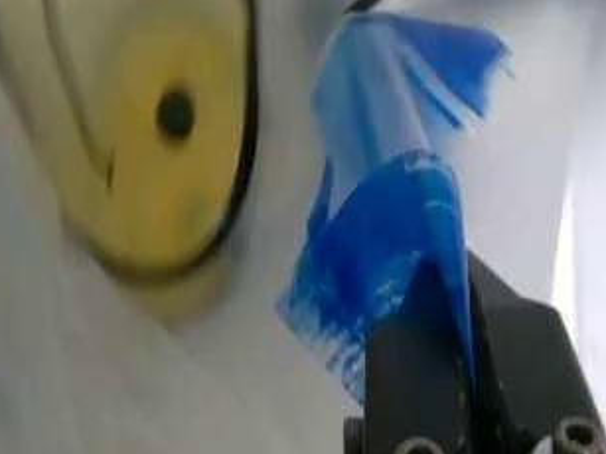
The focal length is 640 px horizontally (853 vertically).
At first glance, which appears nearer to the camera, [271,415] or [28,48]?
[271,415]

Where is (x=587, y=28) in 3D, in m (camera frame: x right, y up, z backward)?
(0.123, 0.065, -0.268)

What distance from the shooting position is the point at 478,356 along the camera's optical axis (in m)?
0.105

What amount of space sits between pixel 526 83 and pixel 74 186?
202 millimetres

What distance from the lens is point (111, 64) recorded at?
12.21 inches

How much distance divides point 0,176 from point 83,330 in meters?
0.090

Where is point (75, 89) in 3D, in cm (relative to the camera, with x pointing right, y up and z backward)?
(-10.3, 4.7, -31.2)

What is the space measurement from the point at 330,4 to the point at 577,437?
22.8 centimetres

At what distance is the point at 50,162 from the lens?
312 mm

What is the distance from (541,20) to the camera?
255mm

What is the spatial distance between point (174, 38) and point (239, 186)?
0.070 meters

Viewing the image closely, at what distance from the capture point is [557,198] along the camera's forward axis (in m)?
0.266

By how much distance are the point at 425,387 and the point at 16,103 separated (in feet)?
0.898

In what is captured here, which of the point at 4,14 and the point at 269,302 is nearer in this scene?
the point at 269,302

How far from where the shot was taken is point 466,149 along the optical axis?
0.251 m

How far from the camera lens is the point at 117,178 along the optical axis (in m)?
0.299

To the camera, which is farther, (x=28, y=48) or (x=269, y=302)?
(x=28, y=48)

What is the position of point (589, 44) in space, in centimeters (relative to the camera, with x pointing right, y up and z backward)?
(12.4, 6.0, -26.9)

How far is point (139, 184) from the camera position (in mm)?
292

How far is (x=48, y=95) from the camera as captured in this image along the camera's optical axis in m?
0.315
